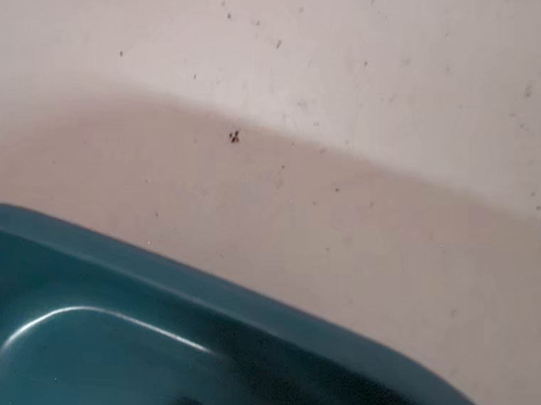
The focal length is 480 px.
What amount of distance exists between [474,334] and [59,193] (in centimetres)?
13.7

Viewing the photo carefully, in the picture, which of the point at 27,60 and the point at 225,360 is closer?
the point at 225,360

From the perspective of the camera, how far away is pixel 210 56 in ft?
0.56

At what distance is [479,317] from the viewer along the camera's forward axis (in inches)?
5.89

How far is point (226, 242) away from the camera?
0.16 meters

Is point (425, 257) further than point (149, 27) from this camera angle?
No

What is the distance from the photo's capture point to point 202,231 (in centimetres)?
15.7

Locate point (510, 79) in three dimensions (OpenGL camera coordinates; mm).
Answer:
(73, 36, -165)

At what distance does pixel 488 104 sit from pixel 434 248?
4.6 cm

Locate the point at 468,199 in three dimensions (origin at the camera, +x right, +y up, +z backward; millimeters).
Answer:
(58, 1, -157)

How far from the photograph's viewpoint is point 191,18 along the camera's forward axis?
174mm

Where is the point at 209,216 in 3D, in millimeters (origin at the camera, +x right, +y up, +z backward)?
(-21, -4, -158)

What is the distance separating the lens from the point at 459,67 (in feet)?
0.55

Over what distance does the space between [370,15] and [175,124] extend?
0.08m

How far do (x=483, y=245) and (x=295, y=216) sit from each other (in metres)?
0.06

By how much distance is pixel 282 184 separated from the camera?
159 mm

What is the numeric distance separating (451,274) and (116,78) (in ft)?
0.42

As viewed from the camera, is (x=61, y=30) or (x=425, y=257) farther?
(x=61, y=30)

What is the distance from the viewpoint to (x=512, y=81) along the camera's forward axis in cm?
16.5

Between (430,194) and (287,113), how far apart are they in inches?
1.99

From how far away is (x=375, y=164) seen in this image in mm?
160
